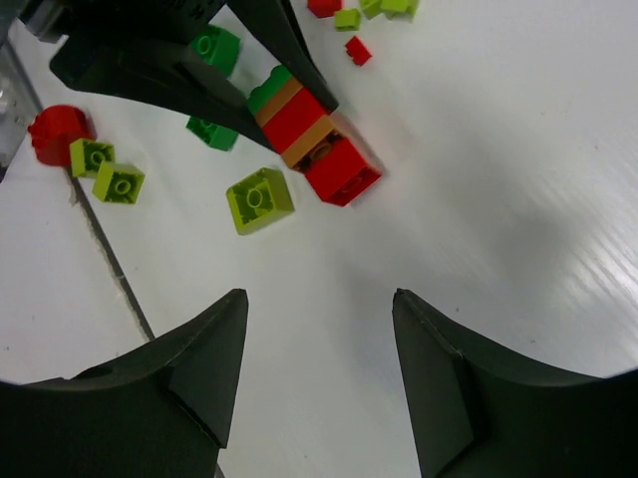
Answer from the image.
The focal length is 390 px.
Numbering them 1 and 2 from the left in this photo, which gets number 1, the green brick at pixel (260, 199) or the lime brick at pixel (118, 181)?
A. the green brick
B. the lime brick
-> B. the lime brick
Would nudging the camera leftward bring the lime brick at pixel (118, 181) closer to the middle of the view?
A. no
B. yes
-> B. yes
